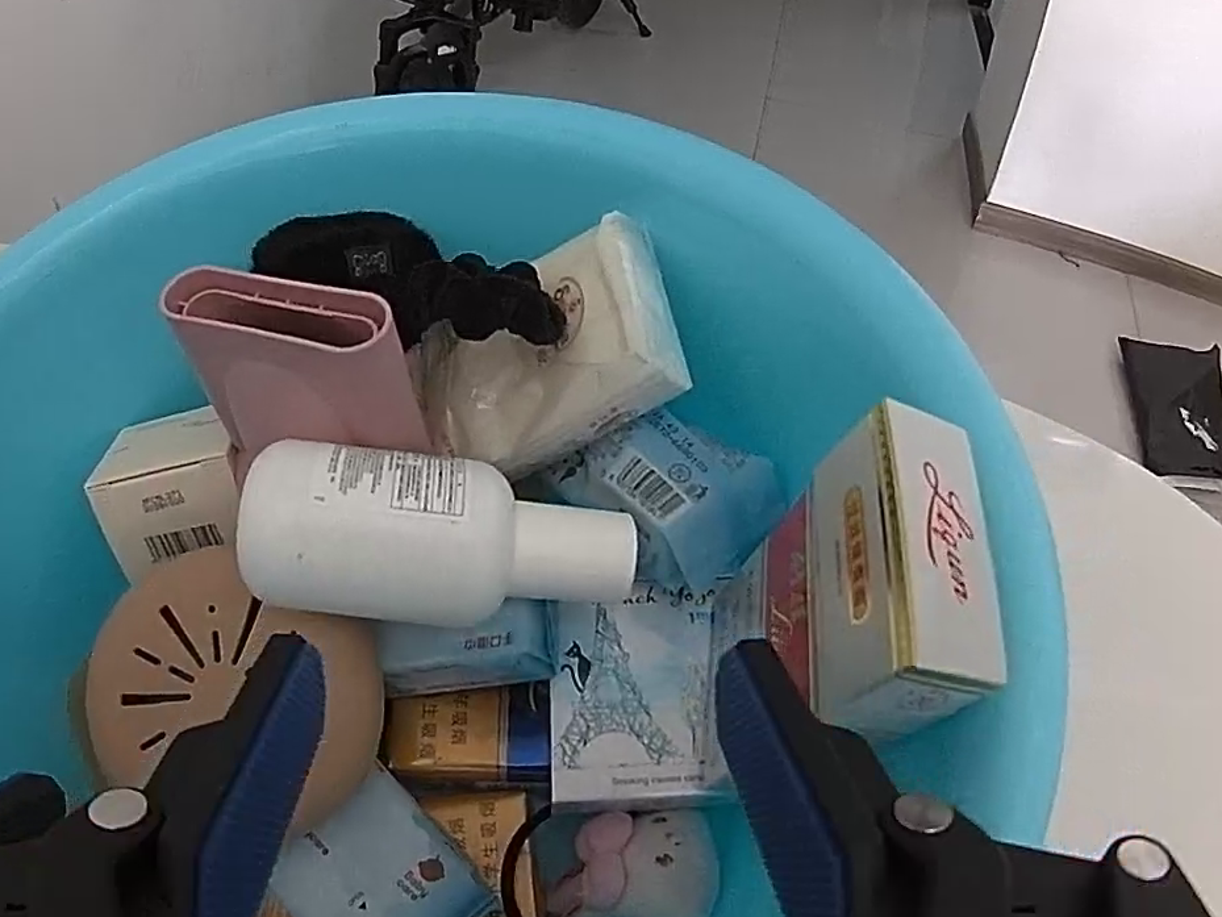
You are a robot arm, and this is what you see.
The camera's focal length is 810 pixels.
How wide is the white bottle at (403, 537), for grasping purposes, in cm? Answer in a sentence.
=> For the white bottle at (403, 537), the width is 4 centimeters.
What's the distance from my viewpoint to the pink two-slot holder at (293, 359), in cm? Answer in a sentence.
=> The pink two-slot holder at (293, 359) is at a depth of 18 centimeters.
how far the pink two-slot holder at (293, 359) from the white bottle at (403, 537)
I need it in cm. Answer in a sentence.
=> The white bottle at (403, 537) lies at a distance from the pink two-slot holder at (293, 359) of about 5 centimeters.
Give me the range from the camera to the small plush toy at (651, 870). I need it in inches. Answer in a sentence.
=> The z-distance from the camera to the small plush toy at (651, 870) is 7 inches.
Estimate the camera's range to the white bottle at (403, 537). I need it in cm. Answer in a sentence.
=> The distance from the camera to the white bottle at (403, 537) is 17 centimeters.
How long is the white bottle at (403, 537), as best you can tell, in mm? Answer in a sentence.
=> The length of the white bottle at (403, 537) is about 90 millimeters.
